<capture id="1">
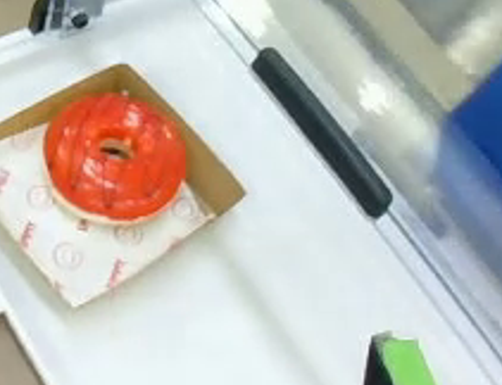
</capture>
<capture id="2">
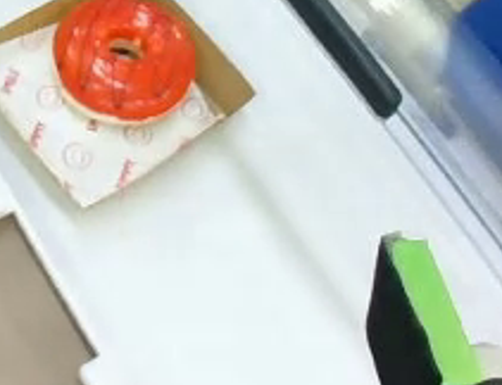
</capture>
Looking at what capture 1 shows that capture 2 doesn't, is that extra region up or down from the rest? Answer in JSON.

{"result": "up"}

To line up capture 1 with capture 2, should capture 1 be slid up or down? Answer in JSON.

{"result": "up"}

